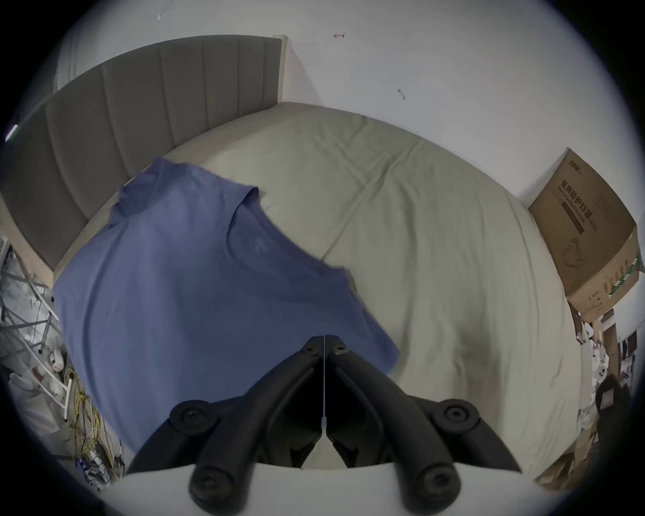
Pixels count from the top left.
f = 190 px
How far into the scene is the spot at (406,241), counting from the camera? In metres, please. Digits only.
0.271
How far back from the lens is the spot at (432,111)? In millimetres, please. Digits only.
590
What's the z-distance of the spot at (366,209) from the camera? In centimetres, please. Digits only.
29.7
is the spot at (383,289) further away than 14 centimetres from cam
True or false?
true
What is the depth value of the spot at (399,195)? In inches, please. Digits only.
13.5
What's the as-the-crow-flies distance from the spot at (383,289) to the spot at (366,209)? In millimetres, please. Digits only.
140
